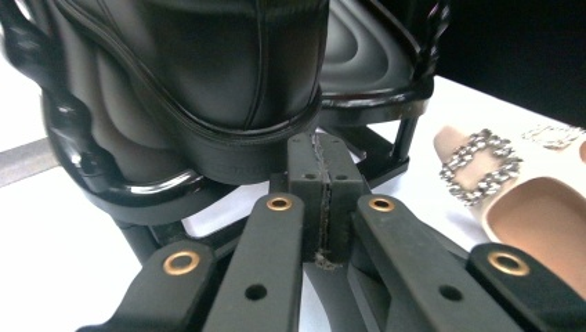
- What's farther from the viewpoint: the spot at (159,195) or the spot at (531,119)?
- the spot at (531,119)
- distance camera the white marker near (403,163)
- not in frame
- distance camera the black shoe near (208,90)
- 0.133 m
